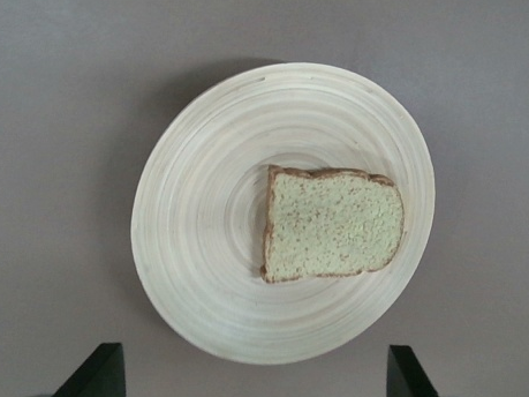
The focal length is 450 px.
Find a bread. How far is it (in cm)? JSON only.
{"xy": [334, 219], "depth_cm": 45.1}
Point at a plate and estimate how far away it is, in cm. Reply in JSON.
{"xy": [301, 115], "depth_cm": 41.8}
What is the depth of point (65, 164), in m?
0.385
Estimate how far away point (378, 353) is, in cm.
56.5
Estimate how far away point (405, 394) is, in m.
0.126
